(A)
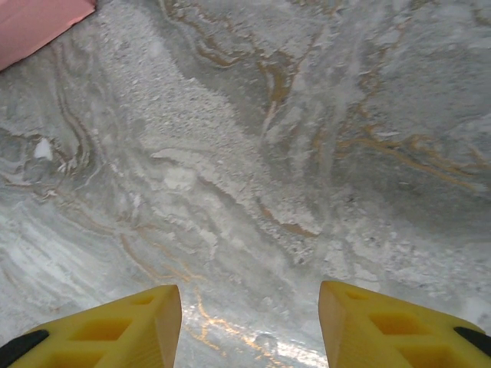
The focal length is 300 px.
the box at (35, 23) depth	0.226 meters
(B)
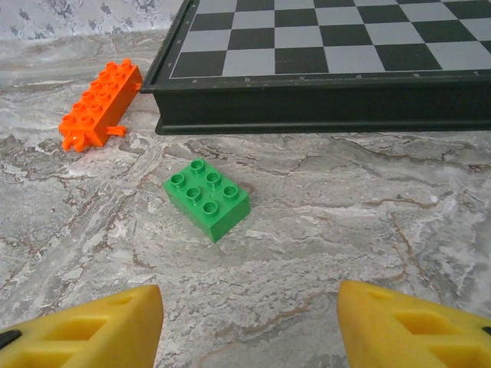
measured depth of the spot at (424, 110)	0.222 meters
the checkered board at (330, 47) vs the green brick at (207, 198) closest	the green brick
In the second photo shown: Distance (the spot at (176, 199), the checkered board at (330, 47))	0.174 meters
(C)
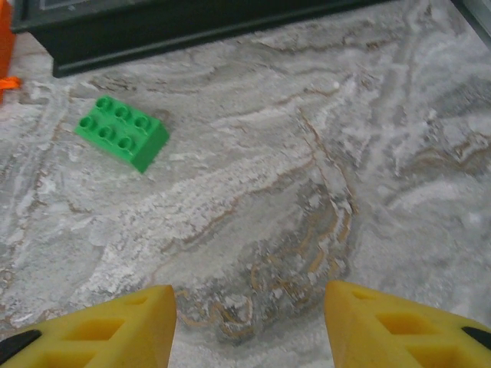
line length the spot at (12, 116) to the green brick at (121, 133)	0.106 meters
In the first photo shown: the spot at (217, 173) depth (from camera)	0.185 meters
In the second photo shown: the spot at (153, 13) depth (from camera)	0.404 meters
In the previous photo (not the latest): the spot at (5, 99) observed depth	0.304 meters
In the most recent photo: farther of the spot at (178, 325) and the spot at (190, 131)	the spot at (190, 131)
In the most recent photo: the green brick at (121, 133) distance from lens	0.184 meters
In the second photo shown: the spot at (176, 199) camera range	0.190 meters
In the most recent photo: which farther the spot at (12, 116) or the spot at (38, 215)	the spot at (12, 116)
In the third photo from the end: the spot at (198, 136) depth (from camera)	0.191 meters
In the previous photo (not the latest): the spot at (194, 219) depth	0.185 meters
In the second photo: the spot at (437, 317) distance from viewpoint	0.069 meters
